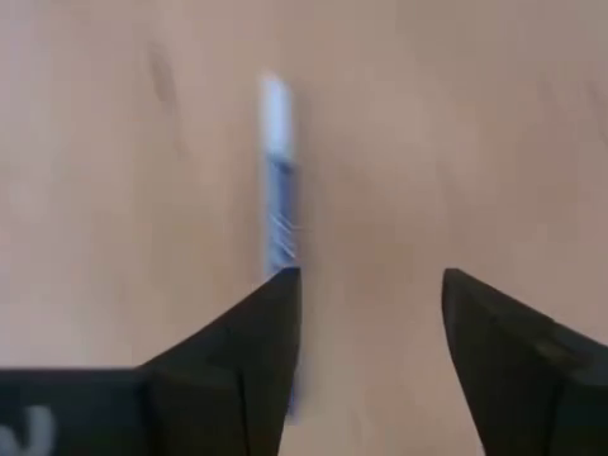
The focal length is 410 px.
The spot at (100, 162) to the spot at (69, 285), how far, in millimetres? Number only. 54
Quick one: depth of the marker at (278, 190), in millimetres? Number only. 168
What depth does the camera see the spot at (417, 175) at, in millimetres? Number only. 162
Find the depth of the spot at (582, 195). Answer in millimetres. Number only. 154
what is distance of the spot at (100, 162) to the camera
Answer in millimetres. Number only. 176
Estimate the camera's range to the spot at (44, 38). Answer in millimetres. Number only. 175
depth of the spot at (566, 241)
Answer in millimetres. Number only. 156
Distance of the spot at (554, 189) from camera < 70 mm? (yes/no) no
